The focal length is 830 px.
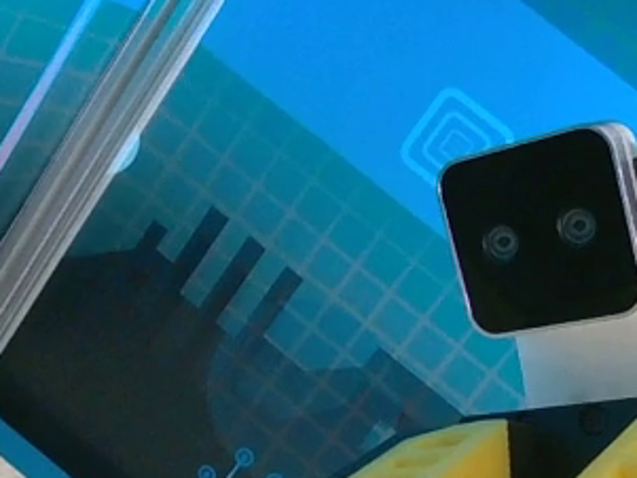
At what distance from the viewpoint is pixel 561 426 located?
168 millimetres

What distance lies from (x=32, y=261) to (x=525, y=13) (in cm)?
48.8

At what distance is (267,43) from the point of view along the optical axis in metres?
0.724

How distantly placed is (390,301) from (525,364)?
52.3 cm

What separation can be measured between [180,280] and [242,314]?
65 millimetres

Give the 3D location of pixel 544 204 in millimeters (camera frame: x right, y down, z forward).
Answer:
(49, -8, 175)

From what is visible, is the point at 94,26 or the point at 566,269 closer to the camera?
the point at 566,269

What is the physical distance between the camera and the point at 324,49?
2.322 feet

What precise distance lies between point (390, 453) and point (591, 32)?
560 mm

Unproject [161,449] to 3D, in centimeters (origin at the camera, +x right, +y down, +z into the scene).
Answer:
(-14.6, 20.0, 79.7)

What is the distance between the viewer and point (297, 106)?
720mm

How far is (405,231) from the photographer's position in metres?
0.699

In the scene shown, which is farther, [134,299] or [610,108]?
[134,299]

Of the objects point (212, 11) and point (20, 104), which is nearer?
point (20, 104)

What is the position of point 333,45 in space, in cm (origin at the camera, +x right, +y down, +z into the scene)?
(1.5, -16.0, 70.5)

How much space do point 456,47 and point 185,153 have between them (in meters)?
0.256

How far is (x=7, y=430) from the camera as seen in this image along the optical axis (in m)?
0.840

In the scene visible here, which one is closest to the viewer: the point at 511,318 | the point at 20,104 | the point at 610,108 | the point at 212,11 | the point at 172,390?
the point at 511,318

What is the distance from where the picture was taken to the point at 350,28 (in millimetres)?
699

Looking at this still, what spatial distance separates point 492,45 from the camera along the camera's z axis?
66.0 centimetres

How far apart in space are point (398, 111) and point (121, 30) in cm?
23.7

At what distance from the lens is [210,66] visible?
743mm

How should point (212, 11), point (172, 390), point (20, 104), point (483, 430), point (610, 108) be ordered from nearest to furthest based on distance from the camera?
point (483, 430)
point (610, 108)
point (20, 104)
point (212, 11)
point (172, 390)
